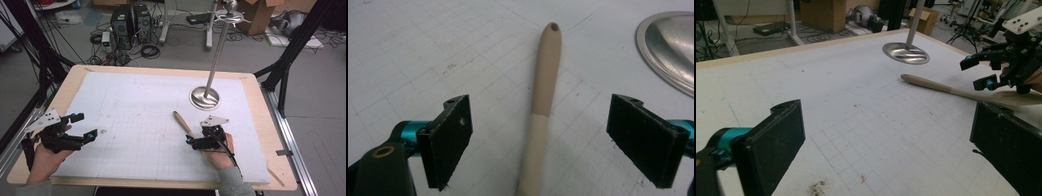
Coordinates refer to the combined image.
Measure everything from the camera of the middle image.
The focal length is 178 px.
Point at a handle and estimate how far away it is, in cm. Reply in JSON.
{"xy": [542, 93], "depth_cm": 15.8}
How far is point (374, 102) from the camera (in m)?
0.159
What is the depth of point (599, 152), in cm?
13.4
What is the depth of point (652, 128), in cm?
6.9
